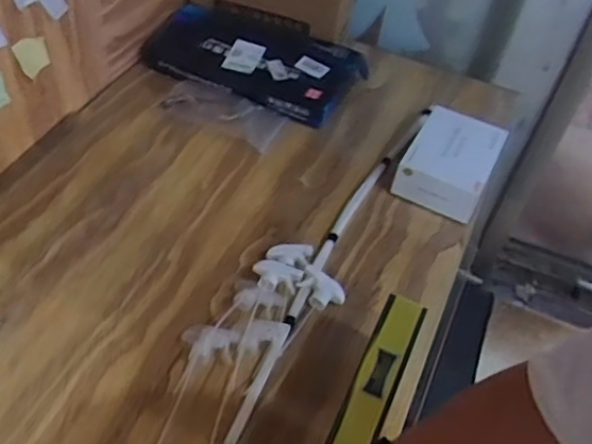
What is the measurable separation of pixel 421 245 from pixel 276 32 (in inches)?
24.88

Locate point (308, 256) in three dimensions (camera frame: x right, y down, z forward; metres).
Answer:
(0.024, 0.064, 1.150)

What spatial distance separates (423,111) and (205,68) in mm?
522

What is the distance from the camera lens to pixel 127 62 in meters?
1.49

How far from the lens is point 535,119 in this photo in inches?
64.73

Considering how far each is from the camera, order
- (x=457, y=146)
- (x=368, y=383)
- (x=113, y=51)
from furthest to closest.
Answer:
(x=113, y=51) > (x=457, y=146) > (x=368, y=383)

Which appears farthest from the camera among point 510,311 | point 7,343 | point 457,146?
point 510,311

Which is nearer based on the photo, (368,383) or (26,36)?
(368,383)

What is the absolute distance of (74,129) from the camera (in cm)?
128.7

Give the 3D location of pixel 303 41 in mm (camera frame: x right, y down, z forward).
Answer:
(18, -431, 1490)

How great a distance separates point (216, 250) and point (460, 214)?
1.636 feet

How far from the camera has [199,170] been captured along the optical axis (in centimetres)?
133.6

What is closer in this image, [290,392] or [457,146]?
[290,392]

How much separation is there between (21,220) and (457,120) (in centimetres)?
91.4

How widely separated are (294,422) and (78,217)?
632 mm

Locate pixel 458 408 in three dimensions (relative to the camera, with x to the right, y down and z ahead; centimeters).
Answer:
(14.3, 16.4, 54.7)

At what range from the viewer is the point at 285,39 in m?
1.48

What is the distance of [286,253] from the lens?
3.715 feet

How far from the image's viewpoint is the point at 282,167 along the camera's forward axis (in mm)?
1323

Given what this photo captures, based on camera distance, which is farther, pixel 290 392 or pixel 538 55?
pixel 538 55

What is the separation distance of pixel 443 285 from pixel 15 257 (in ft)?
2.66

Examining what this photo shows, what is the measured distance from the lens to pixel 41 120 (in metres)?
1.28

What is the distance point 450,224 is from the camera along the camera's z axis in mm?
1284
